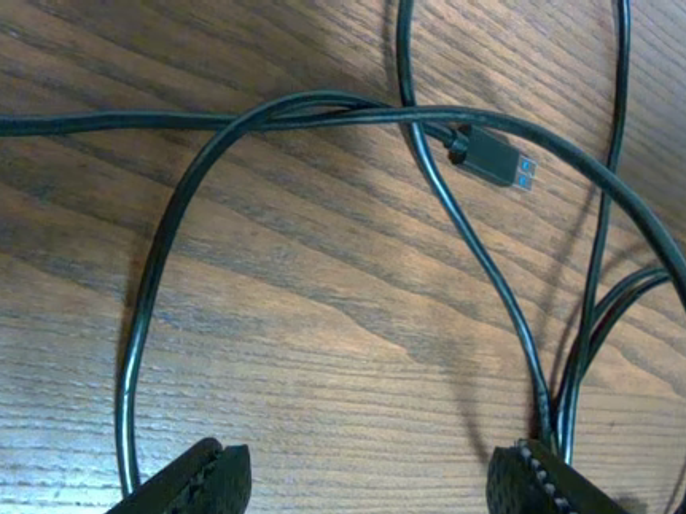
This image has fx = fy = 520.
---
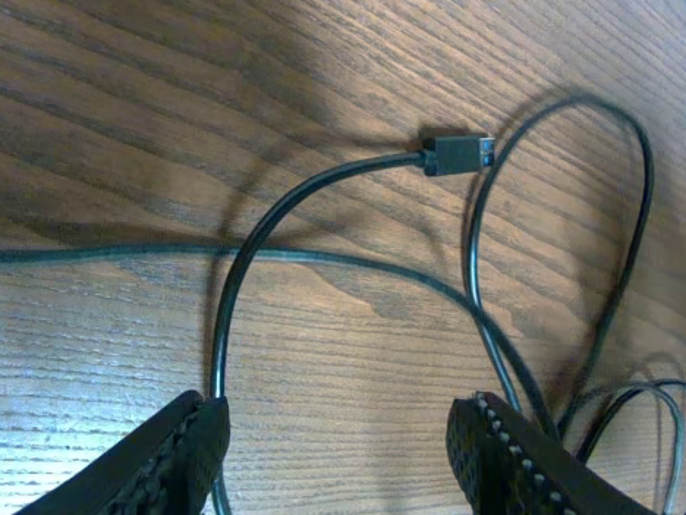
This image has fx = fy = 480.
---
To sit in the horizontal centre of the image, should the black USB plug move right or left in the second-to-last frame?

left

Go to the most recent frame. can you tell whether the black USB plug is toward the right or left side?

right

